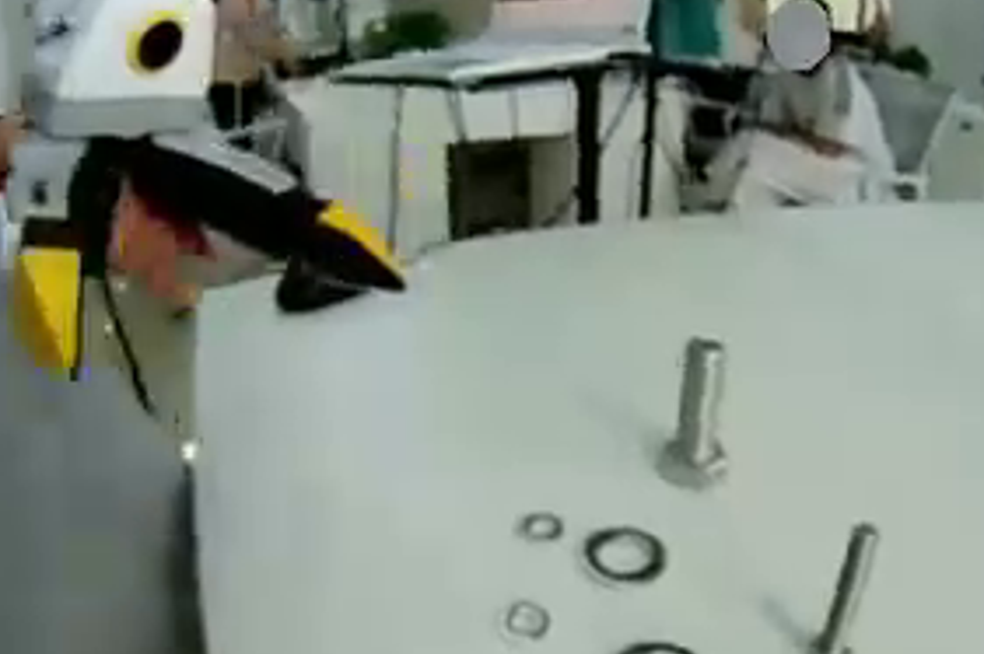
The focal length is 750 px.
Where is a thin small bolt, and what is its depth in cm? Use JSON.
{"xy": [695, 459], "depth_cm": 34.2}
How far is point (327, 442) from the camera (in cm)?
37.0
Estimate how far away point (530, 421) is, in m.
0.397
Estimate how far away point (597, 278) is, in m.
0.589
